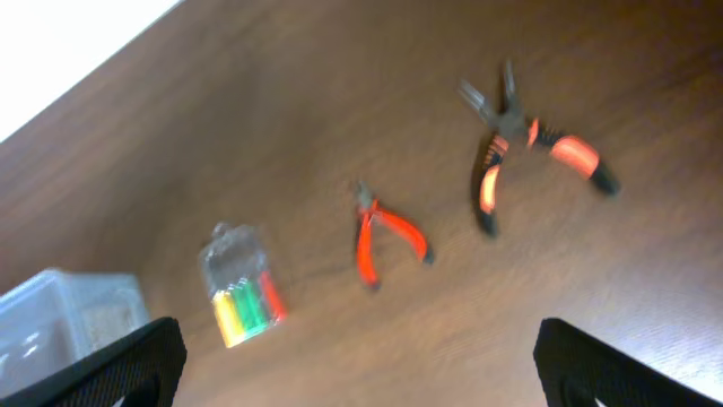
- forward TCP travel left to the pliers at column 511, row 126: 11 inches
- the pliers at column 511, row 126 L/R of the jaws: right
